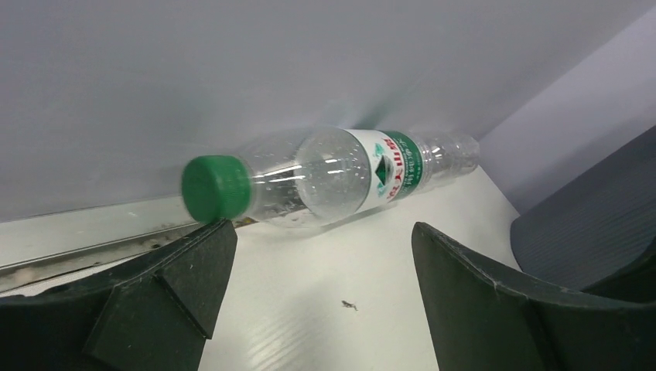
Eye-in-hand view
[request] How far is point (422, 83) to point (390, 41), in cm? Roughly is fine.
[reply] About 9 centimetres.
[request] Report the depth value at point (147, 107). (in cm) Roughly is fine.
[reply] It's about 14 centimetres away.
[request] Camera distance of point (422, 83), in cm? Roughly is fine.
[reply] The depth is 28 centimetres.
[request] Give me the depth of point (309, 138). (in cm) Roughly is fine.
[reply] Somewhere near 19 centimetres.
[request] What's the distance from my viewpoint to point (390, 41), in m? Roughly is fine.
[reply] 0.20 metres, roughly.
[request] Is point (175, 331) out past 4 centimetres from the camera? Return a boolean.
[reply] True
